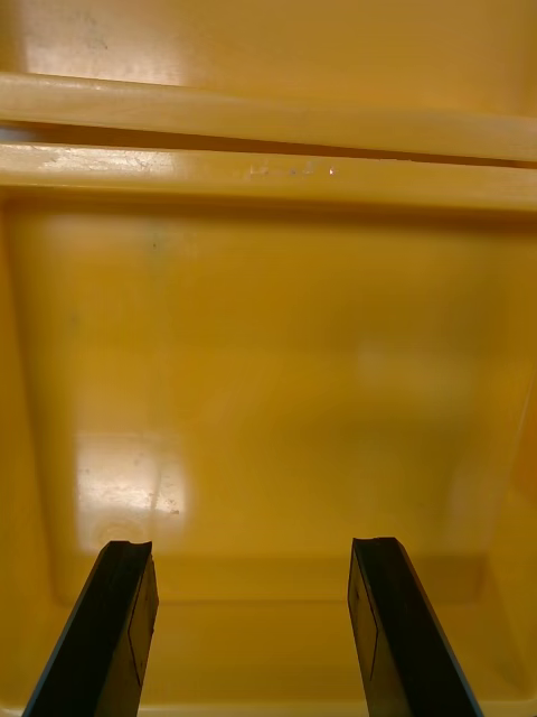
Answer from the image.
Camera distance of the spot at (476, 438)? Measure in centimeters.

About 27.4cm.

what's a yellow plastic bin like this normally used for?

holding or storing items

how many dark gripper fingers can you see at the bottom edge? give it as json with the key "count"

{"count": 2}

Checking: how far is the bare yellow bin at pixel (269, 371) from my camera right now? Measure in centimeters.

I'd estimate 25.4cm.

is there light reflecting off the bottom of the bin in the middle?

yes, there's a bright shiny patch on the left side of it.

